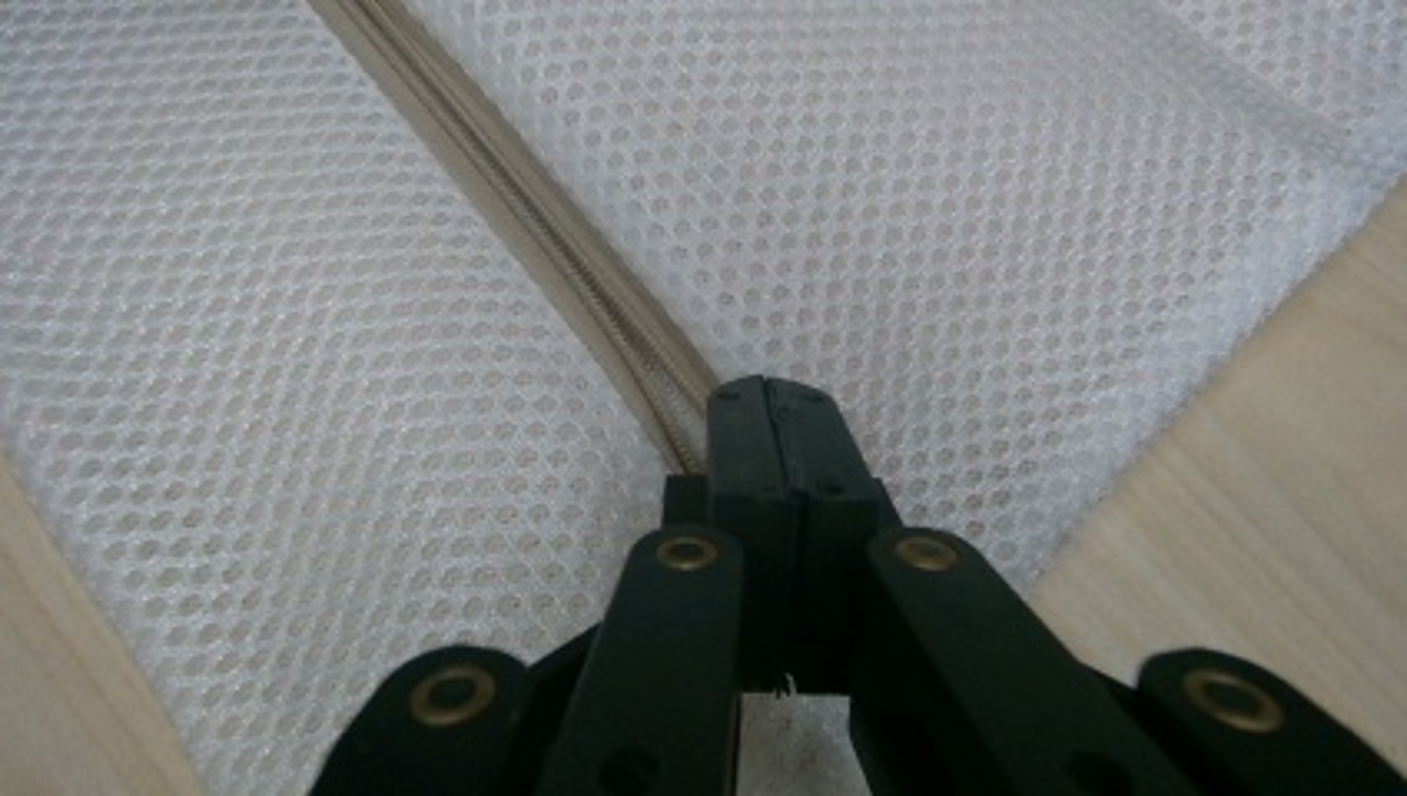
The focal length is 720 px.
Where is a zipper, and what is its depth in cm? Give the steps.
Pixel: (499, 174)
Opposite edges: (502, 238), (562, 191)
Span in pixels = √((562 - 502)² + (238 - 191)²) = 76 px
True span ≈ 1.3 cm
Distance = focal length × true span / span in pixels = 720 × 1.3 / 76 = 12.3 cm
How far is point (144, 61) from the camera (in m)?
0.129
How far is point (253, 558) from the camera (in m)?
0.106
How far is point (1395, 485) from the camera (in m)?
0.118
